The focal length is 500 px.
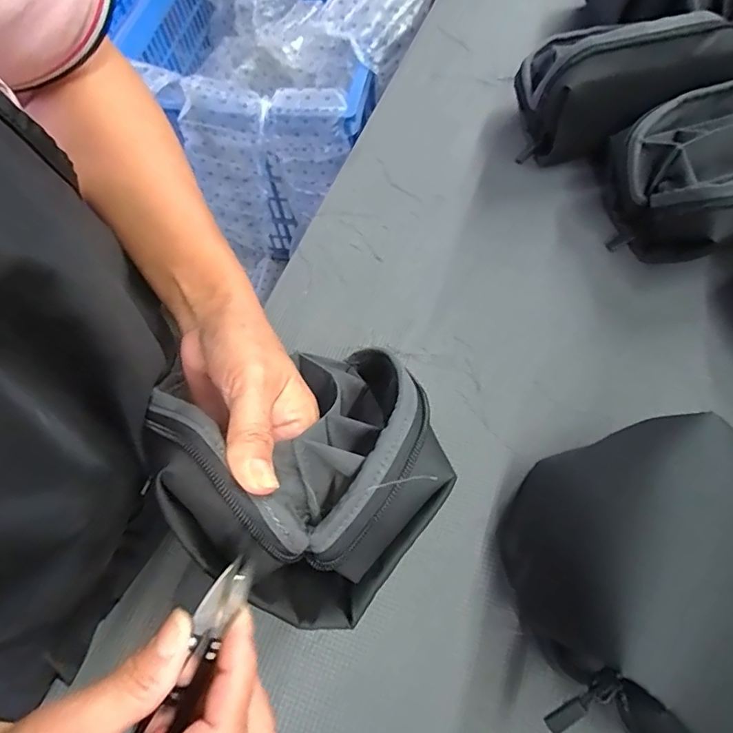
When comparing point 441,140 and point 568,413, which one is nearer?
point 568,413

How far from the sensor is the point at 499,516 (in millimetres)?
359

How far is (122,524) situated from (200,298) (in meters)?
0.14

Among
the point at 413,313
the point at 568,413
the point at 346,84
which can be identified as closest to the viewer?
the point at 568,413

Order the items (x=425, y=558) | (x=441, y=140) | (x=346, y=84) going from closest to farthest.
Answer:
(x=425, y=558) → (x=441, y=140) → (x=346, y=84)

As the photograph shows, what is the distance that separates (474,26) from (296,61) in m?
1.05

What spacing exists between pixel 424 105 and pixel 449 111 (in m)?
0.03

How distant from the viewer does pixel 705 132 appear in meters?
0.40

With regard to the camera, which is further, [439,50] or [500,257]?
[439,50]

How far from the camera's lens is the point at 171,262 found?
0.885 feet

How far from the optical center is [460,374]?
1.391 feet

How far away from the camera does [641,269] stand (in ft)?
1.50

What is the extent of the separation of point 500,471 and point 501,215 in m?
0.26

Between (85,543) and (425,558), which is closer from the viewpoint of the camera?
(85,543)

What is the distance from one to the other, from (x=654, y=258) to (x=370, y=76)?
3.341ft

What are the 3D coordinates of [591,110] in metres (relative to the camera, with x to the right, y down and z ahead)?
(0.204, -0.232, 0.453)

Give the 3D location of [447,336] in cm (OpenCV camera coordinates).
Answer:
(7.1, -2.6, 43.9)

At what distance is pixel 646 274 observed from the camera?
0.45m

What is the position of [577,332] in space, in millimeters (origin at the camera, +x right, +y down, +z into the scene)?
(185, -30, 437)

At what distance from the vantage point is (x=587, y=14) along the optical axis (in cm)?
64.8

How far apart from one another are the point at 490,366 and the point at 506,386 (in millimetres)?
22

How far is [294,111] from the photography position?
107.8 cm

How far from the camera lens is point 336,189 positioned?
1.708 ft
